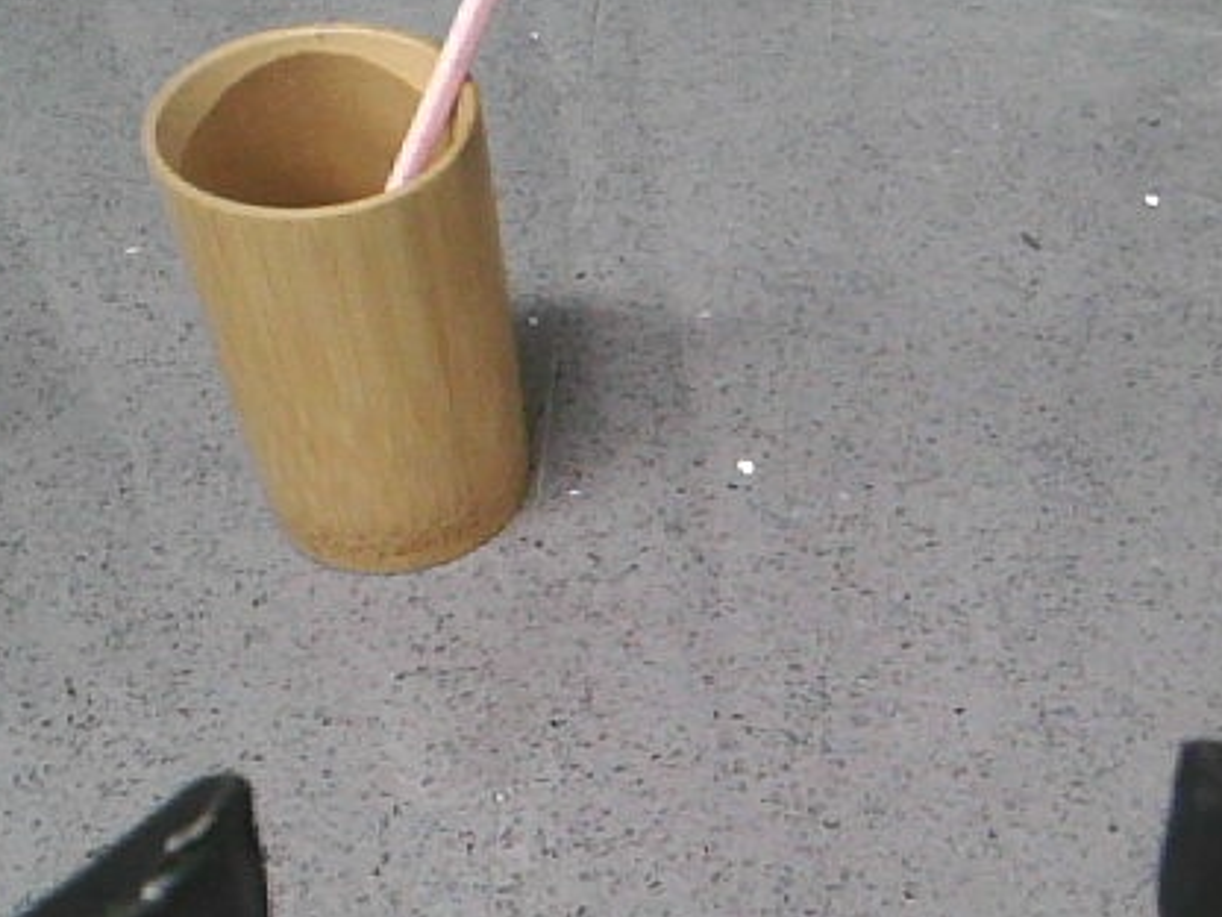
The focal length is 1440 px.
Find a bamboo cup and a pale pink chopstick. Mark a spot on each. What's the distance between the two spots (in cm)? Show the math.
Bamboo cup: at (356, 301), depth: about 33.3 cm
Pale pink chopstick: at (456, 57), depth: about 34.8 cm
Offset across the image: about 6.4 cm
Depth offset = 34.8 - 33.3 = 1.5 cm
Straight-line distance = sqrt(offset across the image^2 + depth offset^2) = sqrt(6.4^2 + 1.5^2) = 6.6 cm
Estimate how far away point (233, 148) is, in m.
0.363
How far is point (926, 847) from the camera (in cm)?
35.5
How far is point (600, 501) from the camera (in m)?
0.431
